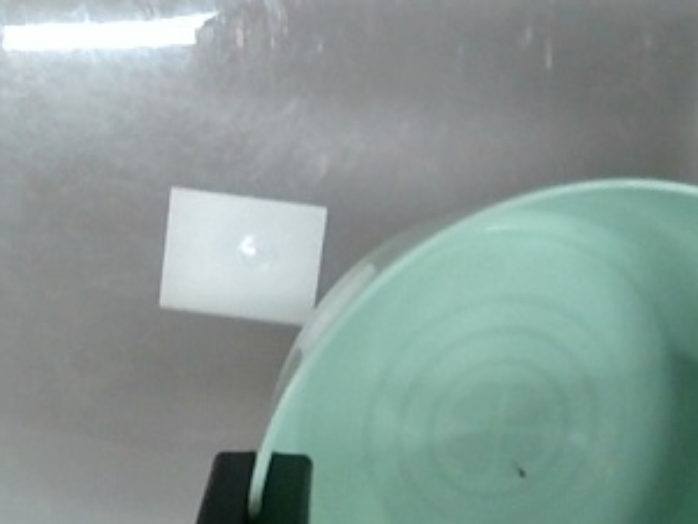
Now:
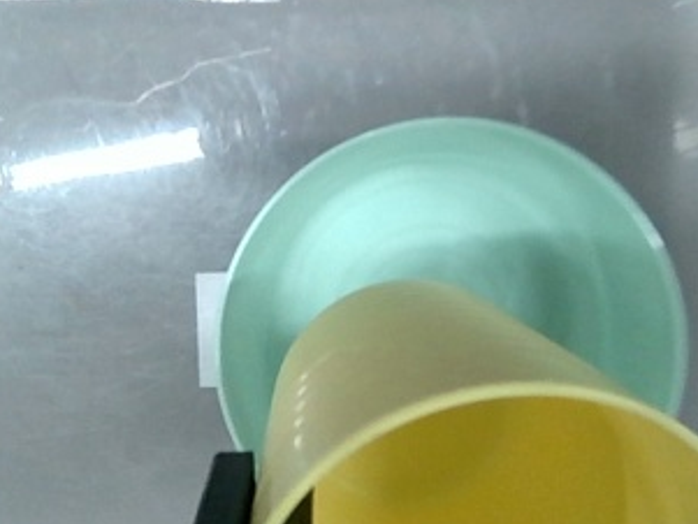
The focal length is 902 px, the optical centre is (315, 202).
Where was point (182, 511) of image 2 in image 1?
[123, 428]
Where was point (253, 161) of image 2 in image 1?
[251, 77]
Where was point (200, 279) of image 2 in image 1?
[175, 194]
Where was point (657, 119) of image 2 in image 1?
[690, 101]
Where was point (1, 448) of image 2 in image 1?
out of view
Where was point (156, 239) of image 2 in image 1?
[135, 144]
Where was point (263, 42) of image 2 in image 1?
out of view
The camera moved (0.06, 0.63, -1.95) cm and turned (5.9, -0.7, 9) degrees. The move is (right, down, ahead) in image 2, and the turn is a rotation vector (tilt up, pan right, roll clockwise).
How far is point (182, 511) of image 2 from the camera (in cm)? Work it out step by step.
Same point in image 1: (123, 428)
Lens distortion: small
Without the rotation = (123, 428) rotated by (-5.9, 0.7, -9) degrees = (174, 556)
Shift in y = 556 - 511 = 45 px
Pixels from centre = 556 - 202 = 354 px
Depth = (focal length * move down - pixels from centre * move ahead) / shift = (902 * 0.63 - 354 * (-1.95)) / 45 = (568.26 - (-690.3)) / 45 = 1258.56 / 45 = 28.0 cm
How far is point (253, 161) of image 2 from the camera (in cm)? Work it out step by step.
Same point in image 1: (251, 77)
Lens distortion: small
Without the rotation = (251, 77) rotated by (-5.9, 0.7, -9) degrees = (251, 181)
Shift in y = 181 - 161 = 20 px
Pixels from centre = 181 - 202 = -21 px
Depth = (focal length * move down - pixels from centre * move ahead) / shift = (902 * 0.63 - (-21) * (-1.95)) / 20 = (568.26 - 40.95) / 20 = 527.31 / 20 = 26.4 cm
